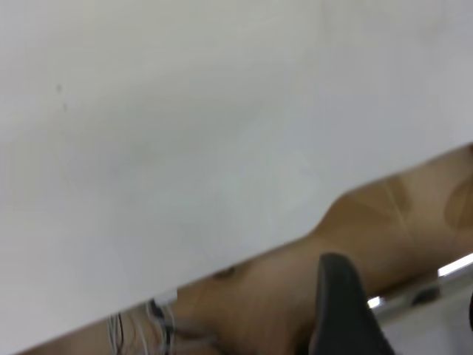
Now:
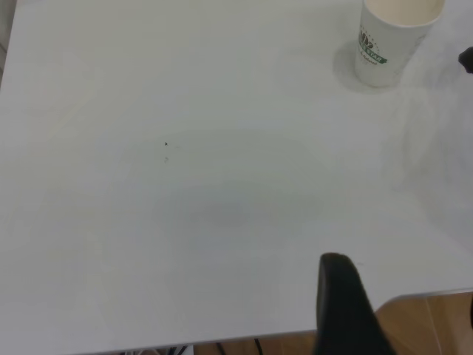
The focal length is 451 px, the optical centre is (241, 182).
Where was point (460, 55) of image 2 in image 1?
out of view
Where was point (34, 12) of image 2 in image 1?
out of view
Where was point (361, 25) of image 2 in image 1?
out of view
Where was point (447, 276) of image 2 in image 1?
[385, 161]
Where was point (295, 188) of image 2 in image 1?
[216, 107]
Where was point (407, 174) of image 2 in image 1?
[329, 61]
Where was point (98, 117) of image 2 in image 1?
out of view
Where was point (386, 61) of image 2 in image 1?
out of view
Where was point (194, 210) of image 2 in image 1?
[114, 160]
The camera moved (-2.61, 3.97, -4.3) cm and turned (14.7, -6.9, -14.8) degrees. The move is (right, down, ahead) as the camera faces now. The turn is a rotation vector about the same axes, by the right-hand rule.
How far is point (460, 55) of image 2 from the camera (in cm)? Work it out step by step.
Same point in image 1: out of view, so can't triangulate
Depth ≈ 59.0 cm
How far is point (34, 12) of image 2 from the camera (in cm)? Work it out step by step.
Same point in image 1: out of view, so can't triangulate
Depth ≈ 66.2 cm
